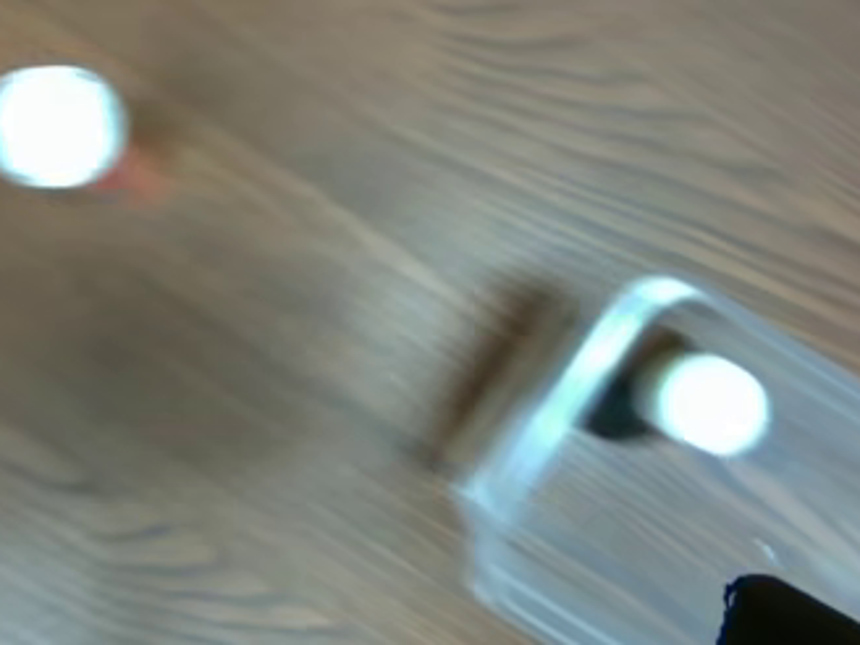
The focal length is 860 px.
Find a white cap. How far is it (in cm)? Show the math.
Location: (53, 111)
Edges: (52, 66), (52, 187)
Span in the image = 187 - 66 = 121 px
True span ~ 3.3 cm
Distance from the camera = focal length * true span / span in the image = 860 * 3.3 / 121 = 23.5 cm
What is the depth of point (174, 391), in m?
0.38
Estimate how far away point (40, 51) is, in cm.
36.7
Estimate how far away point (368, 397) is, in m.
0.38
